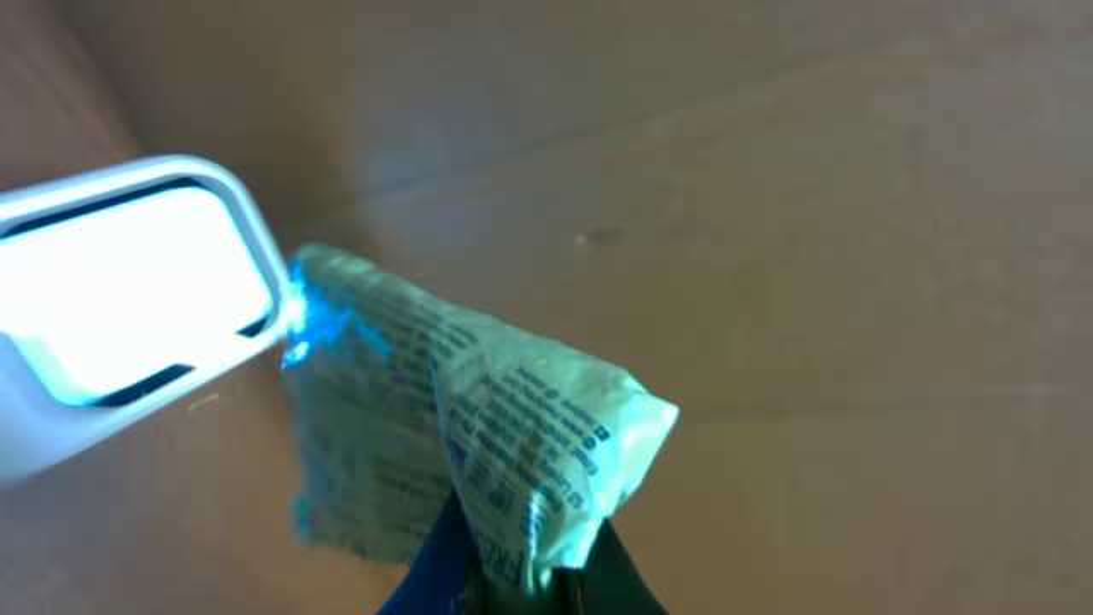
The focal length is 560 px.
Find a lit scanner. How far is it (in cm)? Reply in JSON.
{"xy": [118, 281], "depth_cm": 20.1}
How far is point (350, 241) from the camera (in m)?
0.279
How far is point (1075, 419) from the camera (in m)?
0.207
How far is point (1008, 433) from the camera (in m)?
0.216
